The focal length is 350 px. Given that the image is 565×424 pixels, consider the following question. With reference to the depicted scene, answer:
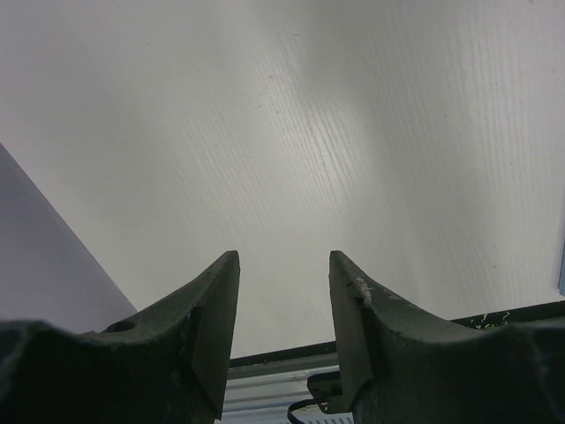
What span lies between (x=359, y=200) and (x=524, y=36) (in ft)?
0.52

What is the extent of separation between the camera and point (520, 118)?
247mm

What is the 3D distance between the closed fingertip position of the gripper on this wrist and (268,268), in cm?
20.5

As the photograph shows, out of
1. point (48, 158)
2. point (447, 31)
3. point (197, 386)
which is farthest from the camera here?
point (48, 158)

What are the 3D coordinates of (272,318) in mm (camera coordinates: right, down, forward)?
(-18, 120, 387)

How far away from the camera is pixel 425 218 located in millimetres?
298

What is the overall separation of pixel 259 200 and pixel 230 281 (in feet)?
0.62

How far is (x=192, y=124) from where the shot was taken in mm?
283

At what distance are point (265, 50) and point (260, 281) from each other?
0.724 feet

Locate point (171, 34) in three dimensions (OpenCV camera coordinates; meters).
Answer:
(-0.085, -0.129, 0.249)

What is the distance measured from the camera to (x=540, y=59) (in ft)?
0.74

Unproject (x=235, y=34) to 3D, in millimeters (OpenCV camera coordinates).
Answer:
(-38, -126, 244)

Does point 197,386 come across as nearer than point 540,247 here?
Yes

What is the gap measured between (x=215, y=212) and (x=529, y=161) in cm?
26.4

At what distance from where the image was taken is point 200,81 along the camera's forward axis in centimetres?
26.4

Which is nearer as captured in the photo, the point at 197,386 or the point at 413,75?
the point at 197,386

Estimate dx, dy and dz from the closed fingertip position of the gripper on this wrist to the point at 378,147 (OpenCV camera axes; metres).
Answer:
(0.074, -0.070, 0.123)

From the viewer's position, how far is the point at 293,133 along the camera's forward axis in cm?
27.6

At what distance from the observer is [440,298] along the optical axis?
340 millimetres

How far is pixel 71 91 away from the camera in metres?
0.28

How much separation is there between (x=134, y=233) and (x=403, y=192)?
0.868 feet

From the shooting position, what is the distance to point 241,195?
0.31 m

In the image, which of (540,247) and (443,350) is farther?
(540,247)

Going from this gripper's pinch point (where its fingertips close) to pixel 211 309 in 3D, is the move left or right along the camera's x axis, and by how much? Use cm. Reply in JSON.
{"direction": "left", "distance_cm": 1.8}

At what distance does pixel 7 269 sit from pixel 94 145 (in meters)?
0.17

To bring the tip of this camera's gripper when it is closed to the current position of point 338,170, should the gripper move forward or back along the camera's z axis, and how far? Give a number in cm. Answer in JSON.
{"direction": "forward", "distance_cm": 13.7}

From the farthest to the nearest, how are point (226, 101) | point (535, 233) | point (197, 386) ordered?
point (535, 233), point (226, 101), point (197, 386)
